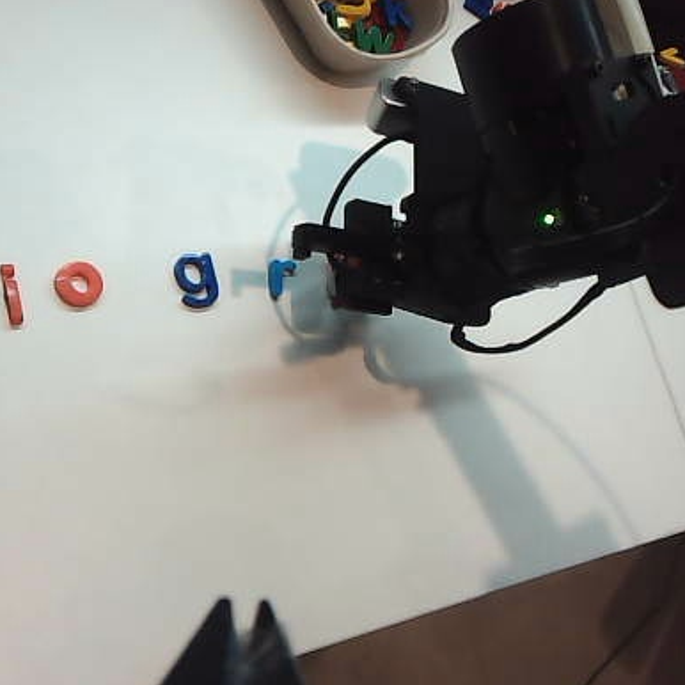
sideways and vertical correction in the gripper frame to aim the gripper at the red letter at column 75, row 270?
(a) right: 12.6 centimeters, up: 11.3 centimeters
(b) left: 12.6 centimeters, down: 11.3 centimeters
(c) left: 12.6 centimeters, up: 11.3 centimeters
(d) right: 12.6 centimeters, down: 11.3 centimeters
(b)
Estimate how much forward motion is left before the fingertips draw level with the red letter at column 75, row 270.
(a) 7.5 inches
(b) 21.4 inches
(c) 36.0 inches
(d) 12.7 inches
(d)
